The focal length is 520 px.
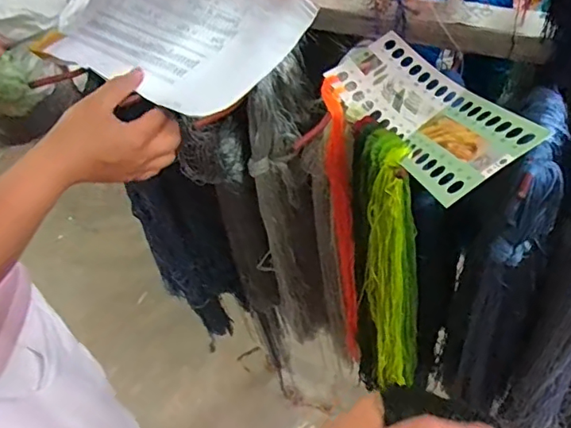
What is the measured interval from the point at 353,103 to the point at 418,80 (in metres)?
0.068

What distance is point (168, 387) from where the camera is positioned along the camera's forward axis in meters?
1.552

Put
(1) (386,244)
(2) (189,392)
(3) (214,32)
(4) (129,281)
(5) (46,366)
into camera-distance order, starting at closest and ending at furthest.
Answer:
(1) (386,244) < (3) (214,32) < (5) (46,366) < (2) (189,392) < (4) (129,281)

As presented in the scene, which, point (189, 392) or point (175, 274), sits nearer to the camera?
point (175, 274)

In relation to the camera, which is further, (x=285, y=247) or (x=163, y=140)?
(x=285, y=247)

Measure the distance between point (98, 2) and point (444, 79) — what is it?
445 mm

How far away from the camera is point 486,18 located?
1.778 feet

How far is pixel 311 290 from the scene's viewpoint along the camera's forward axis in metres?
0.841

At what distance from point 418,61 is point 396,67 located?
23 millimetres

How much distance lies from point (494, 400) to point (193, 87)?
21.29 inches

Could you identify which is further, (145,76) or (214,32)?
(214,32)

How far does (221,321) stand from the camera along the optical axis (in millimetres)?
1018

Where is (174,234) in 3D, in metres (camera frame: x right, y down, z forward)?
(-0.167, 0.032, 0.812)

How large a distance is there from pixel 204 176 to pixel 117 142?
173 millimetres

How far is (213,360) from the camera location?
1.557 meters

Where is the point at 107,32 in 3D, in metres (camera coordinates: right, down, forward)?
(-0.217, -0.223, 0.670)

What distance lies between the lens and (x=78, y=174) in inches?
20.32

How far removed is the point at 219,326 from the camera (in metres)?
1.014

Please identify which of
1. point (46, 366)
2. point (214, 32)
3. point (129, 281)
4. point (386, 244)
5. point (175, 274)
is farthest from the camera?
point (129, 281)

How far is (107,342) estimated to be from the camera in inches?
64.35

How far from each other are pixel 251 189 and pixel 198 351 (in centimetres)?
100.2

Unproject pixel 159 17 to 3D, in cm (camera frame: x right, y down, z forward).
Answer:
(-15.0, -23.5, 64.9)

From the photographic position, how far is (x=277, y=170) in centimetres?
65.8
